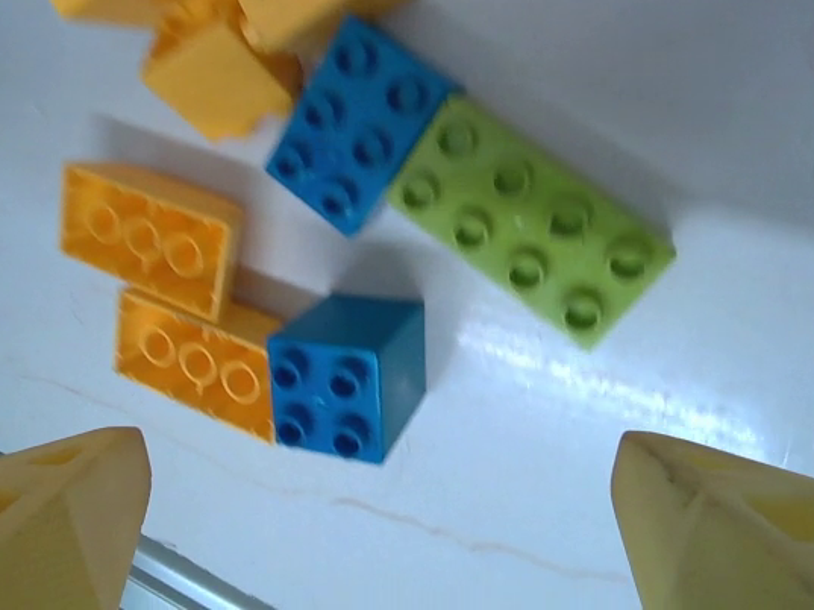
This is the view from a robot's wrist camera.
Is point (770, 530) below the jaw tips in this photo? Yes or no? Yes.
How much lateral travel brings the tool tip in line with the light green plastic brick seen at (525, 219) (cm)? I'd say 3.4 cm to the right.
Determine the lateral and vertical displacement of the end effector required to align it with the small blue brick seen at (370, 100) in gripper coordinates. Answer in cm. Go 0.3 cm to the left and 3.7 cm up.
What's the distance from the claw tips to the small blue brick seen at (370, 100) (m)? Something like 0.090 m.
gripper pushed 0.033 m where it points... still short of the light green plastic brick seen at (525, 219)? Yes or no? Yes.
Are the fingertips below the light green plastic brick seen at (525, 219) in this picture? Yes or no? Yes.
